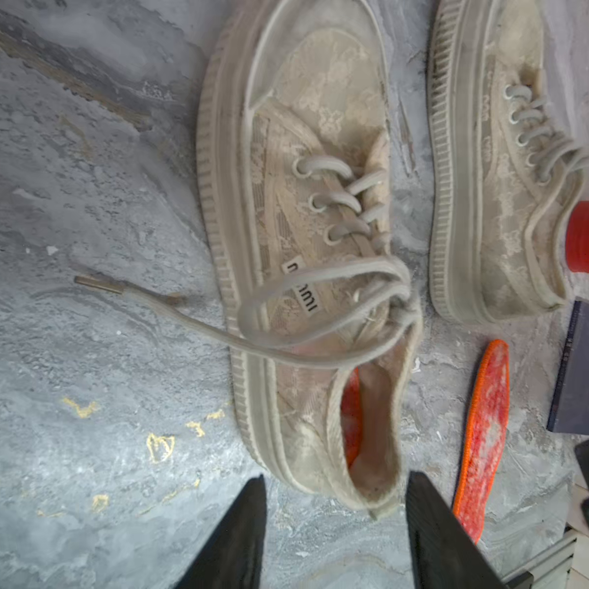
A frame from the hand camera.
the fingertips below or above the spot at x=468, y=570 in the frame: above
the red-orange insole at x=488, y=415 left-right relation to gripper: right
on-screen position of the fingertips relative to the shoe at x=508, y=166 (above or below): below
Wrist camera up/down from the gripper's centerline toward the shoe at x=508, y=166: up
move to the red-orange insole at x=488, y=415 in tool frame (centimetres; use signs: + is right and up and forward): (+16.0, -17.1, +19.8)
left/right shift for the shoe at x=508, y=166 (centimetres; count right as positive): +11.8
